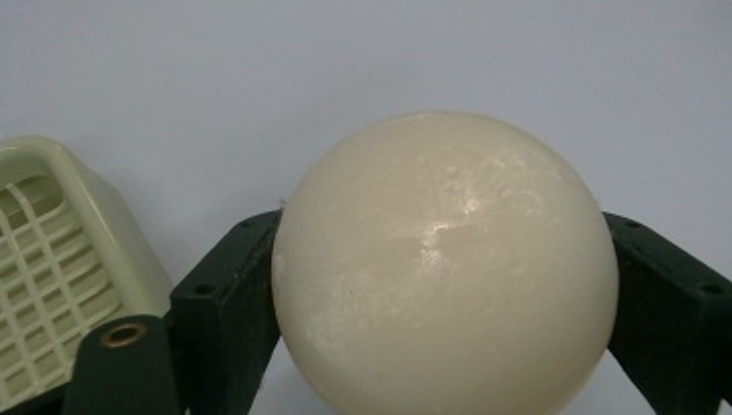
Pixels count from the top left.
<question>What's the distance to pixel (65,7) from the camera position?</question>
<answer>The depth is 10.0 inches.</answer>
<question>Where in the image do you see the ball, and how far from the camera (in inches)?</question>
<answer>(445,279), 2.6 inches</answer>
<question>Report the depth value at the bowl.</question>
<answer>No bowl in view, so I can't say.</answer>
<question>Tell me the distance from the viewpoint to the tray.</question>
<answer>6.2 inches or so.</answer>
